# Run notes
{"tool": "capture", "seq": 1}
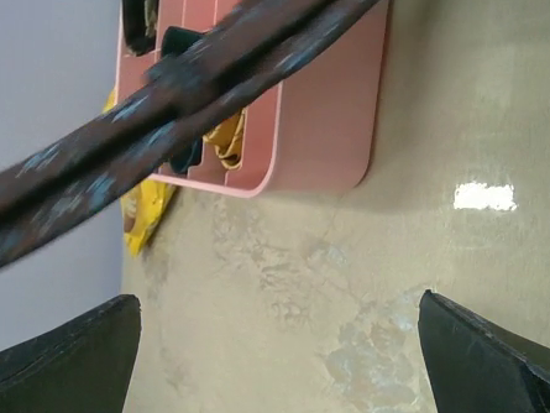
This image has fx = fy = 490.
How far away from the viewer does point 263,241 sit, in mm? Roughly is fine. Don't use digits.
four hundred twenty-eight millimetres
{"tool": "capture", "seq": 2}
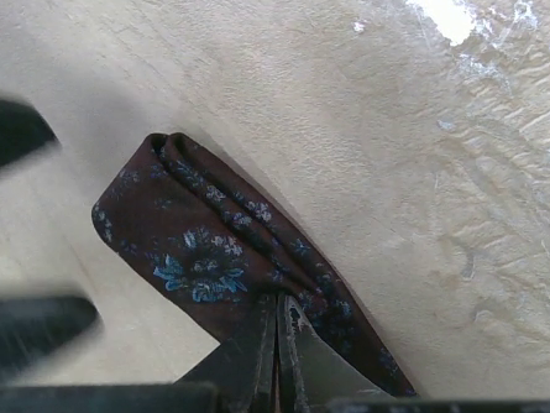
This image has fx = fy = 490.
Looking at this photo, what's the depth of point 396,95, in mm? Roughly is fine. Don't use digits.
one hundred thirty-five millimetres
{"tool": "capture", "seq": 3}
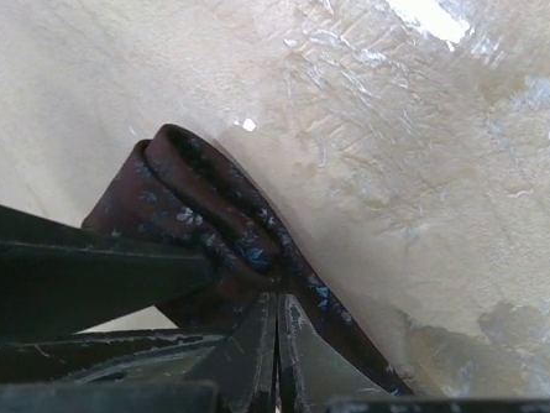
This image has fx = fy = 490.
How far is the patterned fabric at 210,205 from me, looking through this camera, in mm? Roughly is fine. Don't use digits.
one hundred fifty-eight millimetres
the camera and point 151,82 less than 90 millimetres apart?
no
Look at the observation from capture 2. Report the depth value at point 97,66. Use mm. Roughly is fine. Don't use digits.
one hundred seventy-six millimetres
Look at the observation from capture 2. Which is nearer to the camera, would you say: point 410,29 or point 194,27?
point 410,29
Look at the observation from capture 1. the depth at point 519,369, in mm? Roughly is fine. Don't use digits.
eighty-seven millimetres
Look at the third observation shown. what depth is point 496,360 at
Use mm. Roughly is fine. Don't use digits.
one hundred fifty-one millimetres
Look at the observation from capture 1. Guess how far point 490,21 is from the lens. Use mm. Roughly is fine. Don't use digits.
two hundred sixty millimetres
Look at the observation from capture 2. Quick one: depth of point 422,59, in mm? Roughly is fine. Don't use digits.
one hundred thirty-one millimetres
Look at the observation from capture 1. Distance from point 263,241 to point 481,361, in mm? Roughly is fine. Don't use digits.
three hundred thirty millimetres
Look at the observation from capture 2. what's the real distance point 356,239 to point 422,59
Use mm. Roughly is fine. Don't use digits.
fifty-three millimetres
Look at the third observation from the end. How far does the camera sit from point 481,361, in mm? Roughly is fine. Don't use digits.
one hundred two millimetres
